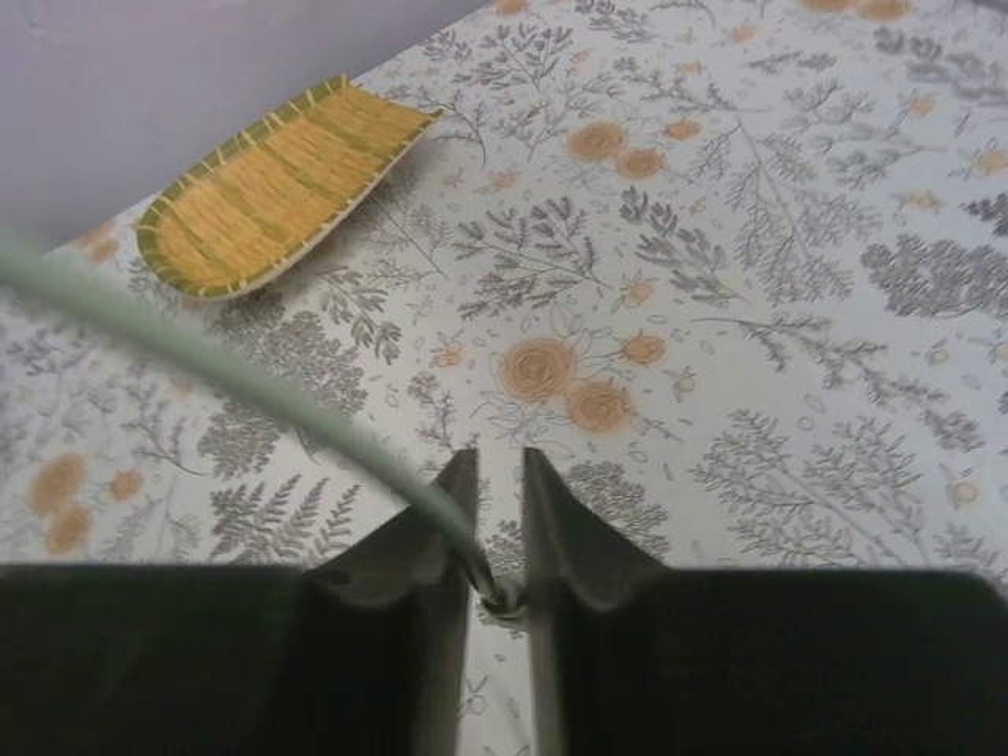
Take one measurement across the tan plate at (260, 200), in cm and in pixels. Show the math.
Actual size: about 20.6 cm
Opposite edges: (162, 277), (390, 102)
Size in pixels = sqrt((390 - 162)^2 + (277 - 102)^2) = 287 px
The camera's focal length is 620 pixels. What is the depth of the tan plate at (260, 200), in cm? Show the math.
Depth = focal length * actual size / size in pixels = 620 * 20.6 / 287 = 44.5 cm
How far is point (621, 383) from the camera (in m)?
0.31
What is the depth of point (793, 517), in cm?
25.1
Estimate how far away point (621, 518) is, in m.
0.27
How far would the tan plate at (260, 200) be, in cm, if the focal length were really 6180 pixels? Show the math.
Depth = focal length * actual size / size in pixels = 6180 * 20.6 / 287 = 443.6 cm
